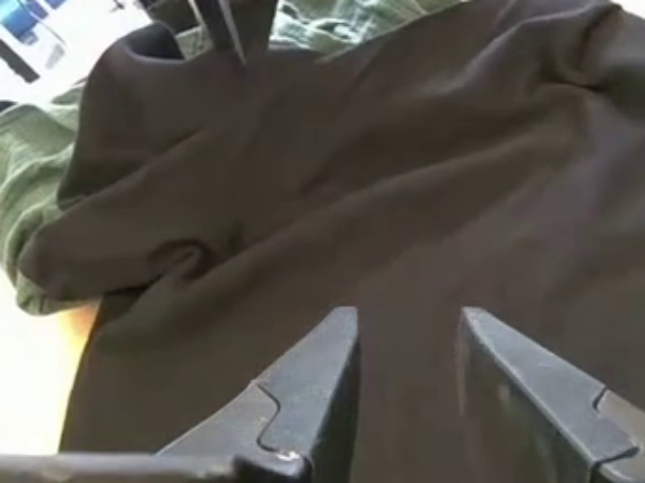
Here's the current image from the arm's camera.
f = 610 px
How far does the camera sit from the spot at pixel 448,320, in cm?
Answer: Approximately 25.6 cm.
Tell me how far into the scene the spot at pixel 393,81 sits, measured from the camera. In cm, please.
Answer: Approximately 32.1 cm.
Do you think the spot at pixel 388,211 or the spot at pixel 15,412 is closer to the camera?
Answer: The spot at pixel 388,211.
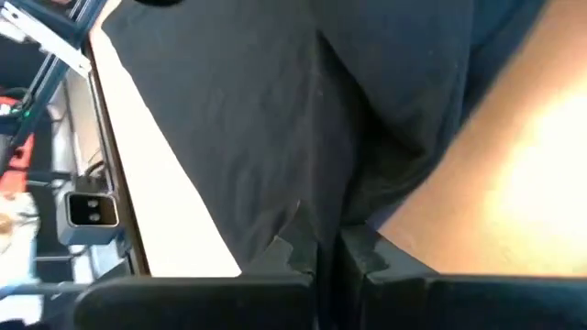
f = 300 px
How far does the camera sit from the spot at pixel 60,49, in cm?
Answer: Approximately 49.5 cm.
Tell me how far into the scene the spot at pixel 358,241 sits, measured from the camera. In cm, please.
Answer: Approximately 7.2 cm.
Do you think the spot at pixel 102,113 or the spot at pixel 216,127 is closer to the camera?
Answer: The spot at pixel 216,127.
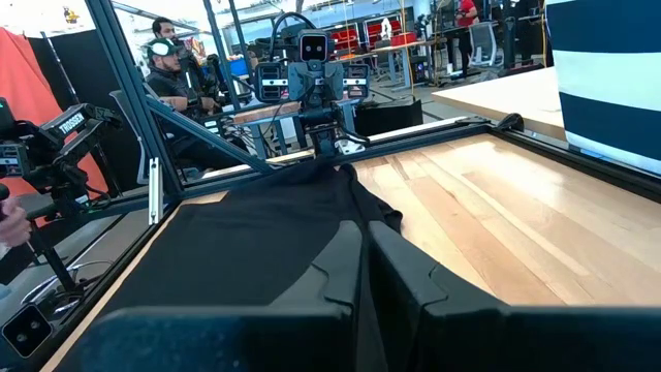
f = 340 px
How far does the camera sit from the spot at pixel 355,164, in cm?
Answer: Approximately 74.3 cm.
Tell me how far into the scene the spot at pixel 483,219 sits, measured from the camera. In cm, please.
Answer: Approximately 43.5 cm.
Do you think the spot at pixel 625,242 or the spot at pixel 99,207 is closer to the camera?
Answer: The spot at pixel 625,242.
